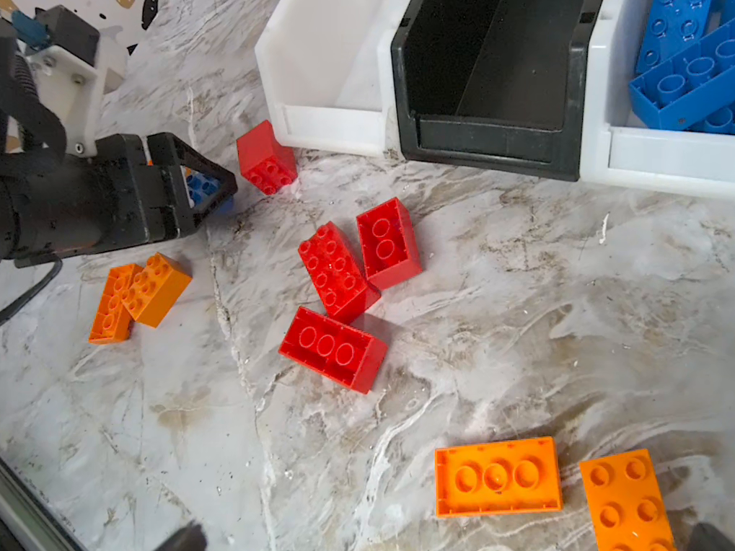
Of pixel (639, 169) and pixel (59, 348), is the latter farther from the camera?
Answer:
Yes
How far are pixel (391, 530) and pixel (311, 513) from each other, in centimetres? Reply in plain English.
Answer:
About 5.4 centimetres apart.
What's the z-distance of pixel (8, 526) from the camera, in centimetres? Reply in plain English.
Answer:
Around 43.5 centimetres.
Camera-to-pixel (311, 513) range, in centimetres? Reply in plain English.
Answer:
Pixel (311, 513) sits about 30.0 centimetres away.
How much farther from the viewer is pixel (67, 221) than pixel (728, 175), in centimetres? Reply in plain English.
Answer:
11.7 centimetres.
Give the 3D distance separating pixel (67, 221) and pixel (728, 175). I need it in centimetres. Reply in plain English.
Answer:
approx 36.7 centimetres
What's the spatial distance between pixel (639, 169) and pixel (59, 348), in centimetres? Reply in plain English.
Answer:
It comes to 50.5 centimetres.
